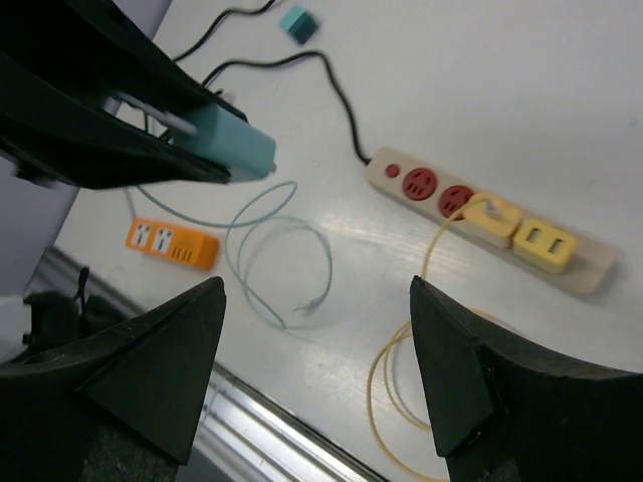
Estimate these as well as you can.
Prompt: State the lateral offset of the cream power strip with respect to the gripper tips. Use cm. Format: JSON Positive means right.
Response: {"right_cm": 9.8}

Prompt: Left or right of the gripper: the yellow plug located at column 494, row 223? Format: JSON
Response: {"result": "right"}

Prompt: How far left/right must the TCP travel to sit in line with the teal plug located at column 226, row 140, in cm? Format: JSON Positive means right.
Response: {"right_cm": -4.9}

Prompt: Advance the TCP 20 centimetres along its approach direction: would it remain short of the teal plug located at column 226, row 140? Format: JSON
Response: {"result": false}

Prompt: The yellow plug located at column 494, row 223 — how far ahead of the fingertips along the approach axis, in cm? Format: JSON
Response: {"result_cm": 13.6}

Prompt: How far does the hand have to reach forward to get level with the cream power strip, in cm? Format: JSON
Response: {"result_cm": 22.4}

